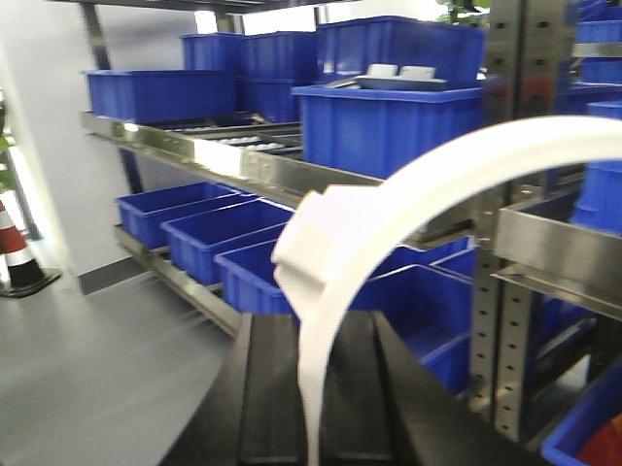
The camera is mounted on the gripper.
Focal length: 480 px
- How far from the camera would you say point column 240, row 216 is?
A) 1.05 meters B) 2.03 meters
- B) 2.03 meters
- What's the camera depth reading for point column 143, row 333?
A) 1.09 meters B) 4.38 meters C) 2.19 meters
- C) 2.19 meters
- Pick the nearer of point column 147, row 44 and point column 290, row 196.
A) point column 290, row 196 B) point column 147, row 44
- A) point column 290, row 196
